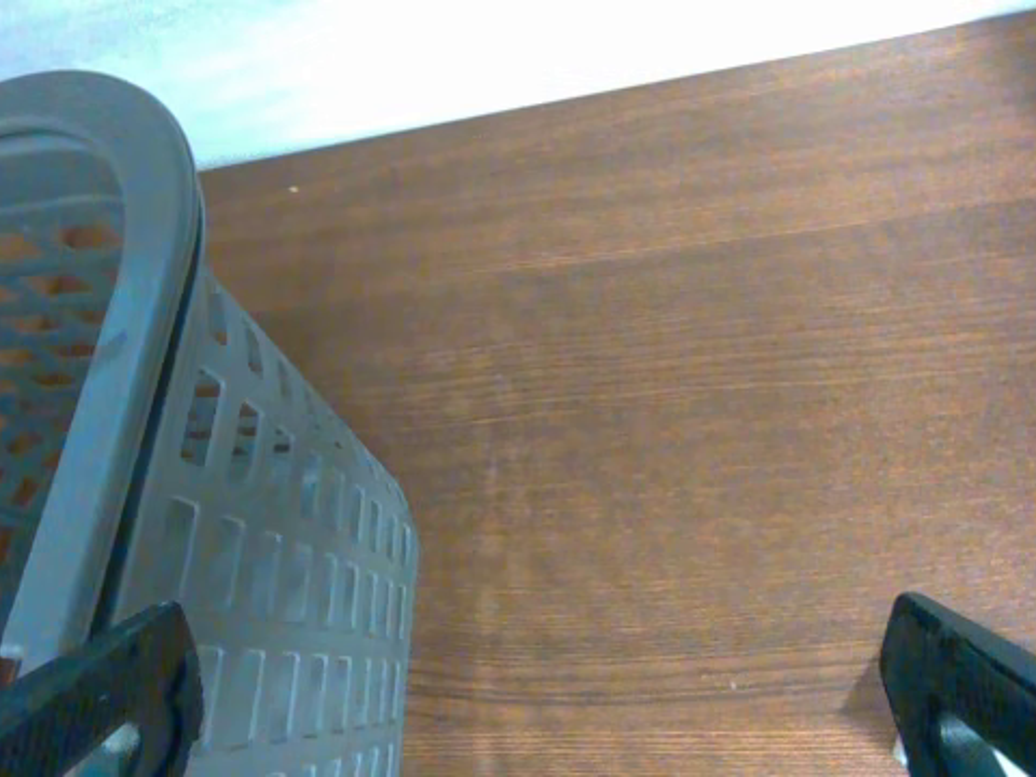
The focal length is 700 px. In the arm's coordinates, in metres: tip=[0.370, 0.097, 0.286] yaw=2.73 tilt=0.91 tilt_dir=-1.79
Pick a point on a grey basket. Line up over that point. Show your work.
Grey basket: pixel (70, 450)
Going straight down, the gripper lands at: (677, 690)
Error right in the image ≈ -0.101 m
Error up in the image ≈ 0.038 m
Image right, in the arm's axes = (cos(yaw), sin(yaw)) = (cos(2.73), sin(2.73)) = (-0.916, 0.400)
Image up, in the arm's axes = (-sin(yaw), cos(yaw)) = (-0.400, -0.916)
Move = error right · image right + error up · image up = -0.101 · (-0.916, 0.400) + 0.038 · (-0.400, -0.916) = (0.077, -0.075) m
New position = tip + move = (0.370, 0.097) + (0.077, -0.075) = (0.447, 0.022) m
Distance to move = √(0.077² + (-0.075)²) = 0.107 m
Lined up to begin with (within 0.02 m)? 0.107 ≥ 0.02, so no
